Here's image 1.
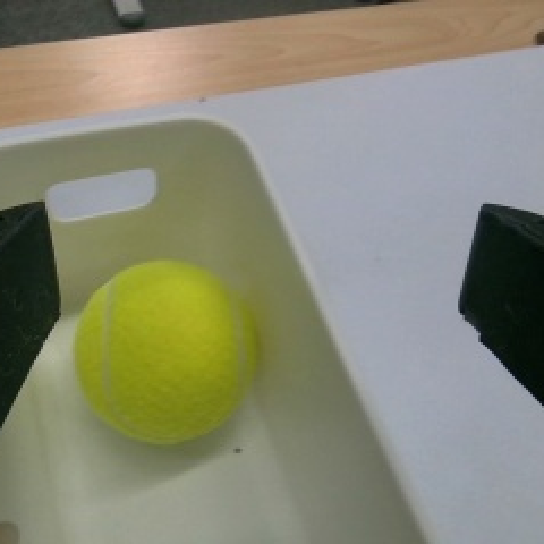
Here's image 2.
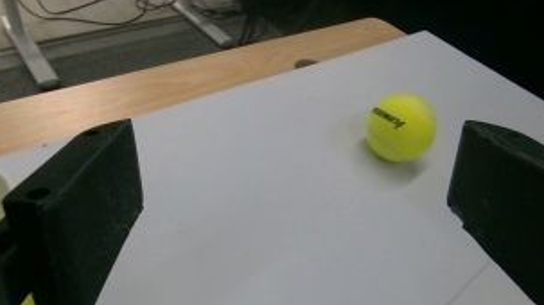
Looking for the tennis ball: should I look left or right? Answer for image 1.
Left
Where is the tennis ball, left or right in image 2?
Right
